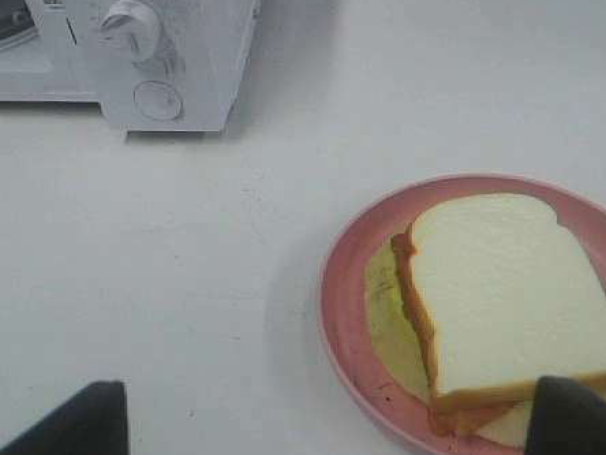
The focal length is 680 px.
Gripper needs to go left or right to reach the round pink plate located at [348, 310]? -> right
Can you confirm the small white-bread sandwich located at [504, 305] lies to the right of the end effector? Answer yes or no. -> yes
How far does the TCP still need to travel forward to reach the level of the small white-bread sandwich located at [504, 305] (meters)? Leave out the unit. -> 0.233
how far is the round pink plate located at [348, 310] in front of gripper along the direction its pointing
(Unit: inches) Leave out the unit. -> 11.0
